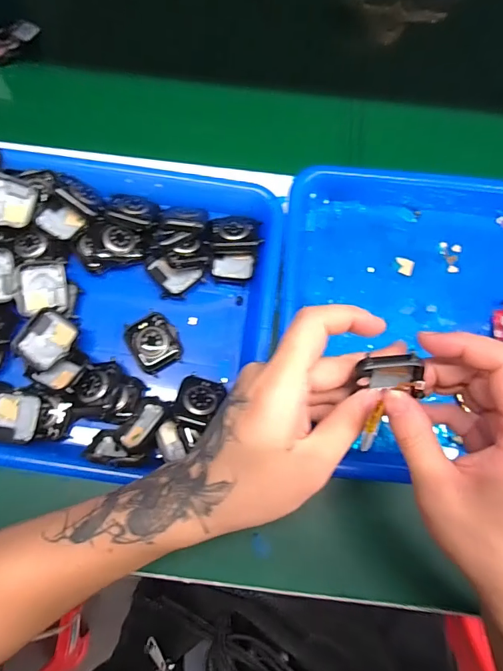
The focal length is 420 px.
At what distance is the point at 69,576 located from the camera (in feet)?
0.719

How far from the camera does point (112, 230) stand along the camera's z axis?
33.3 cm

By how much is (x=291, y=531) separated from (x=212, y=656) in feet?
0.460

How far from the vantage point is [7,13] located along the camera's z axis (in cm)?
73.7

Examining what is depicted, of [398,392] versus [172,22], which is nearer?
[398,392]

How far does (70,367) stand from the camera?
0.309 metres

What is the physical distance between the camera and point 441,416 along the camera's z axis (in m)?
0.268

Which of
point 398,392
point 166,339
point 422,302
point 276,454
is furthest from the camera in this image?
point 422,302

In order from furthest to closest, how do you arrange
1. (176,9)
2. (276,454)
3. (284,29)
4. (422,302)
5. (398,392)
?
1. (284,29)
2. (176,9)
3. (422,302)
4. (398,392)
5. (276,454)

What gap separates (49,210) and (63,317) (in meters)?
0.093

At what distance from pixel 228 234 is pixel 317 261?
8.0 cm

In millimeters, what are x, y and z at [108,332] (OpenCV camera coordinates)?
(-125, -2, 350)

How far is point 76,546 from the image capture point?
22.1cm

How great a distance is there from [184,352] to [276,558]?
16.8 centimetres

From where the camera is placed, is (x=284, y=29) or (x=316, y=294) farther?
(x=284, y=29)

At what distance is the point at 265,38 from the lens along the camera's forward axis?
0.975m

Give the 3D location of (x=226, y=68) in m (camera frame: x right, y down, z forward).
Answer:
(-0.066, -0.637, 1.001)

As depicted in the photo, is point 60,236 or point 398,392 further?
point 60,236

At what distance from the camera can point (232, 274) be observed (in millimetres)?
346

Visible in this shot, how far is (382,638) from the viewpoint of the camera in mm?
403

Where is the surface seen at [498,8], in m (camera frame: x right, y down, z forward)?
(0.694, -0.929, 1.245)

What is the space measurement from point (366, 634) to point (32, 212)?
481 millimetres

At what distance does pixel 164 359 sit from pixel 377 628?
33.7 cm
